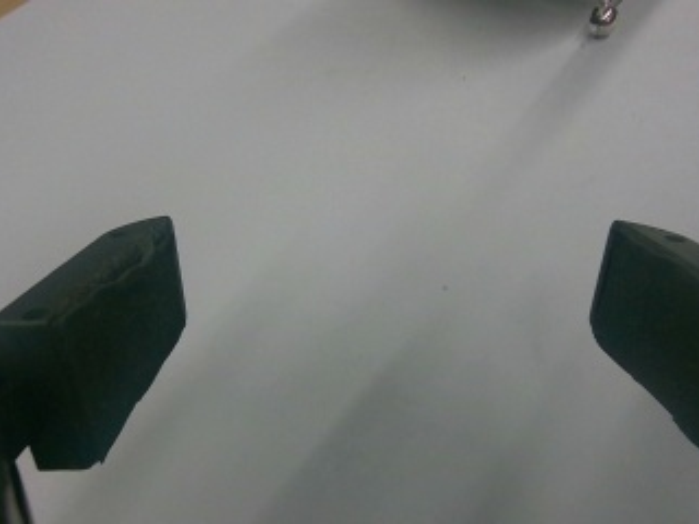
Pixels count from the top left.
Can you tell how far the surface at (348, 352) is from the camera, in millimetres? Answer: I'd estimate 140 mm.
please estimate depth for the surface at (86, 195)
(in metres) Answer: I'd estimate 0.200 m.
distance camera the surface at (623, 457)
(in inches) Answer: It's 4.4 in away.
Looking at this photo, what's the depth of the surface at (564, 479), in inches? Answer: Estimated at 4.4 in.
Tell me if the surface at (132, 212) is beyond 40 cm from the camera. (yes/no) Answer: No
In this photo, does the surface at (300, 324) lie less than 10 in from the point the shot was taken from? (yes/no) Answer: Yes
